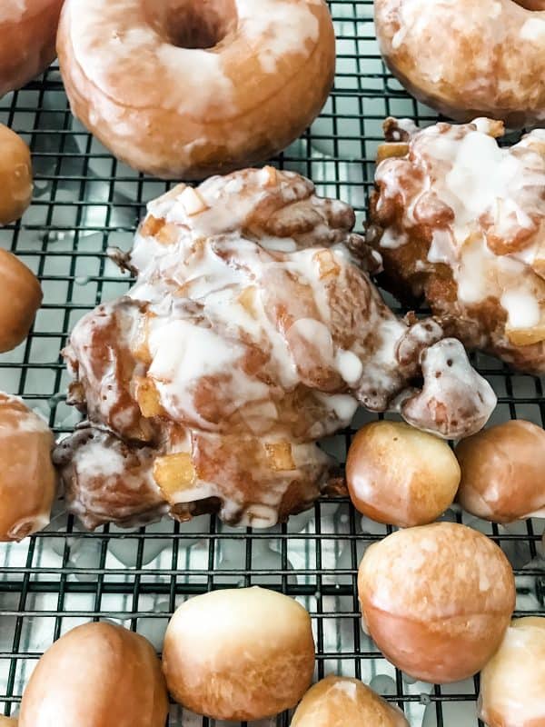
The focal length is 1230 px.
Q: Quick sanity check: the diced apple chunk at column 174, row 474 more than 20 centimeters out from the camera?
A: Yes
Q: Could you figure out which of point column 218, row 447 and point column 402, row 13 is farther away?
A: It would be point column 402, row 13.
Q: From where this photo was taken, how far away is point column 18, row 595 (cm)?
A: Maybe 37.8 centimeters.
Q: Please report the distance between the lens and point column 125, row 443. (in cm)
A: About 37.1 centimeters.
